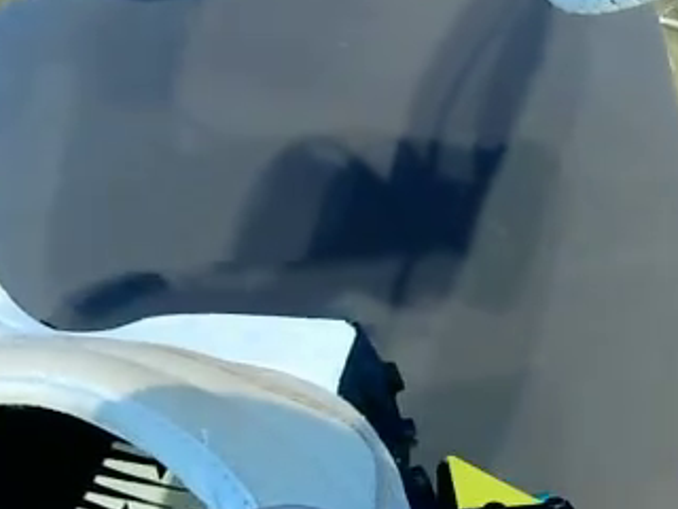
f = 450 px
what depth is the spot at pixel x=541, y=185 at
0.416 metres.
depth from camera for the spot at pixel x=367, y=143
0.412 metres.
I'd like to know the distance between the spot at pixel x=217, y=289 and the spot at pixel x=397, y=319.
0.167 metres.
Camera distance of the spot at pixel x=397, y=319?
0.403 metres.
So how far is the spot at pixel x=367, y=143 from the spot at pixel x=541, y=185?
0.179 metres.
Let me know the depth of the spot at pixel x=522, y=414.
0.400 metres.
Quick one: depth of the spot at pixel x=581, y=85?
0.425 metres.
